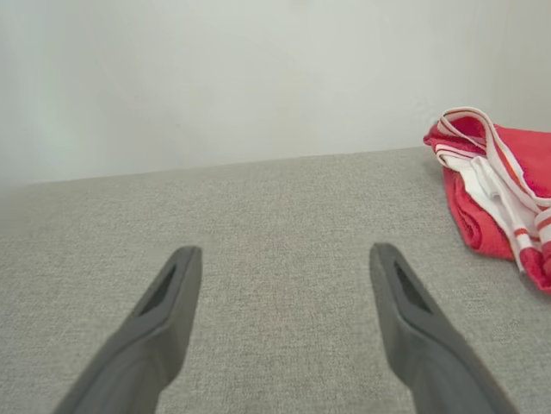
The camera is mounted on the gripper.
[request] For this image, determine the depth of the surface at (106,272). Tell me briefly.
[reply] About 0.265 meters from the camera.
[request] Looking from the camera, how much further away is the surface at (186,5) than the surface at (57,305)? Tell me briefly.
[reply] By about 0.283 meters.
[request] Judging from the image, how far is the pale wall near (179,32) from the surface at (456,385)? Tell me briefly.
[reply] approx 0.548 meters
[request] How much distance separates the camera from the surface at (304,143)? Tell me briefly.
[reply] I'd say 0.591 meters.
